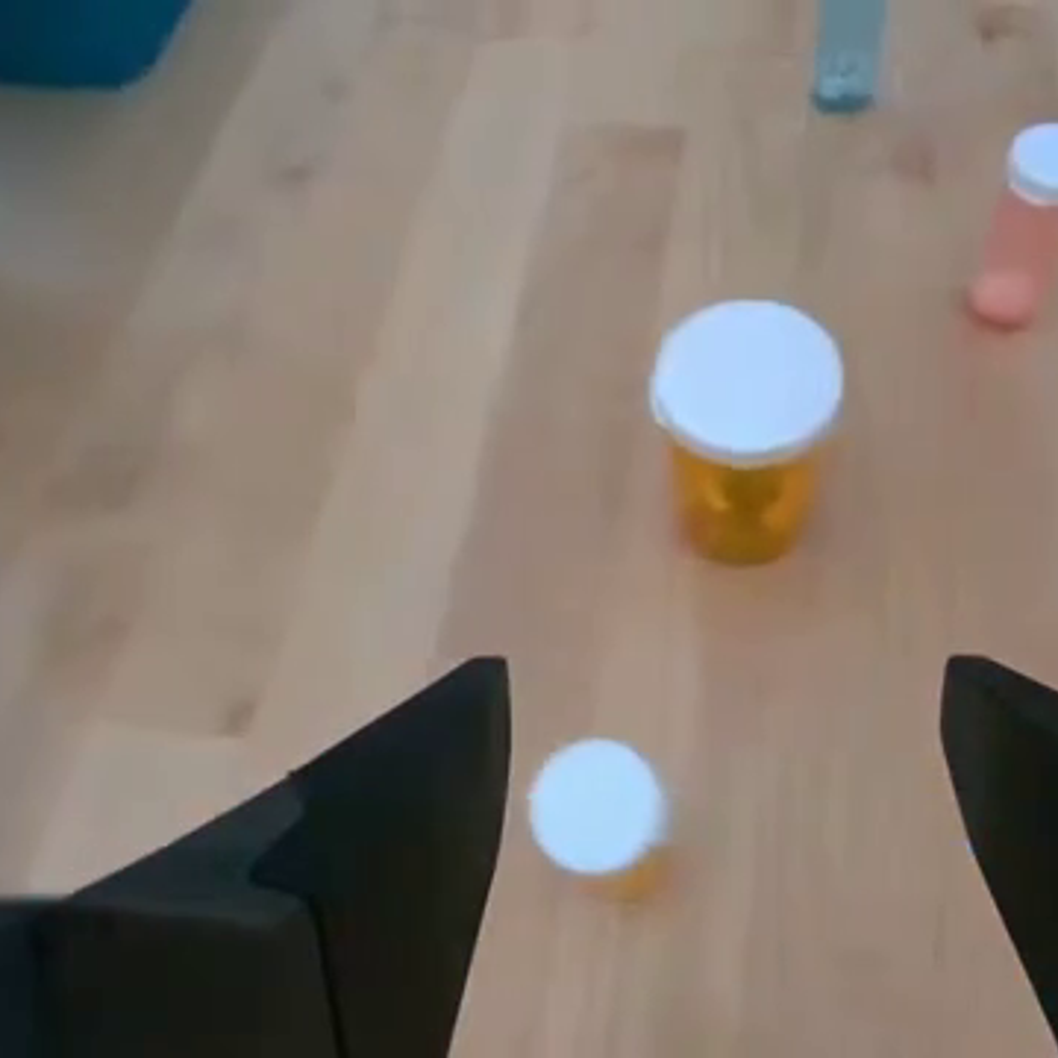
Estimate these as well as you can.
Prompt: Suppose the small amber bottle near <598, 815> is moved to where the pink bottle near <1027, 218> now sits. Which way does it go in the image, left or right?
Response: right

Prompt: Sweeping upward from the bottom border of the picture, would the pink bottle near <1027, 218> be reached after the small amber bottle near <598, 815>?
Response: yes

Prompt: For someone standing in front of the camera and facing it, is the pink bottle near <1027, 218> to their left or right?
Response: left

